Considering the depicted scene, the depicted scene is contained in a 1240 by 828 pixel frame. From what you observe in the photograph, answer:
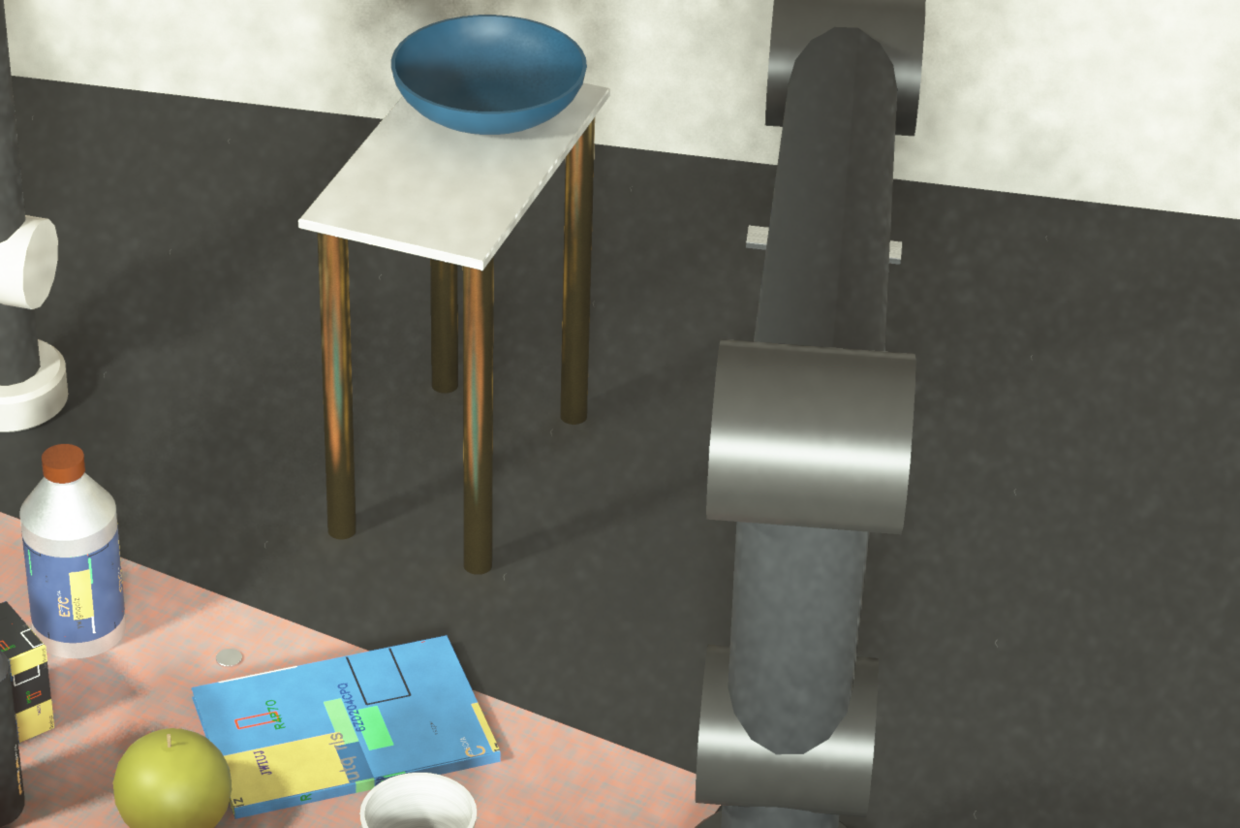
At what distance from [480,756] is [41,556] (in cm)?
35.0

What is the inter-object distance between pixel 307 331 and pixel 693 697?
1.827ft

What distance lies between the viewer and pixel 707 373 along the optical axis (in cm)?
264.2

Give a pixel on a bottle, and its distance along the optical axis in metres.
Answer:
[73,558], 2.273 metres

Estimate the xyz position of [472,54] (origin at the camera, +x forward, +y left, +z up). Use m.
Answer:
(2.430, 0.114, 0.277)

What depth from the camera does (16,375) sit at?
8.334 feet

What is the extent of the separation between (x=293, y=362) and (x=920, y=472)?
0.53 metres

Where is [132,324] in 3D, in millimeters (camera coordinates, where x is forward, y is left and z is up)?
(2677, 415, 76)

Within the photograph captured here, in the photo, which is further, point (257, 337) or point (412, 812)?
point (257, 337)

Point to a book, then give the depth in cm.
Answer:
(344, 725), 226.3 cm

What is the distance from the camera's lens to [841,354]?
178.2cm

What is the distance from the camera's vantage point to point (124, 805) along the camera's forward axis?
214.3cm

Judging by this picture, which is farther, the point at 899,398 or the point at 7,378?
the point at 7,378

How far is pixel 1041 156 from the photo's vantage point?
9.370ft

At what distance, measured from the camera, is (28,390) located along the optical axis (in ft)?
8.33

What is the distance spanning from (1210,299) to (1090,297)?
0.10 meters

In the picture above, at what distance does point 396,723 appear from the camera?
7.436 ft

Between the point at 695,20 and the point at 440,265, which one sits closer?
the point at 440,265

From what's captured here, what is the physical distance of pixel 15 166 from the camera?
2441mm
